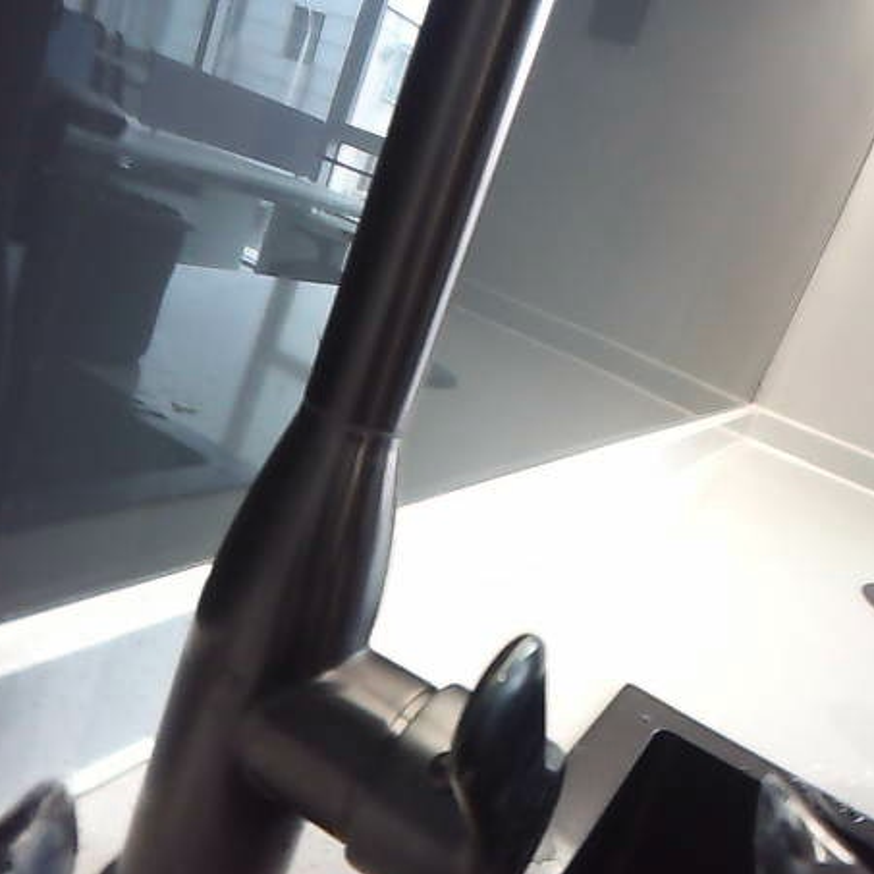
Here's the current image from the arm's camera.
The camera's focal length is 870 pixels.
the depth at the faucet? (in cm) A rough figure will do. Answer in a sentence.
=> The distance between the camera and the faucet comes out to 19 cm.
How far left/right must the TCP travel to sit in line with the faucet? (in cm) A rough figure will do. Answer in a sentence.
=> The left/right gap between the gripper fingers and the faucet measures 4 cm to the left.
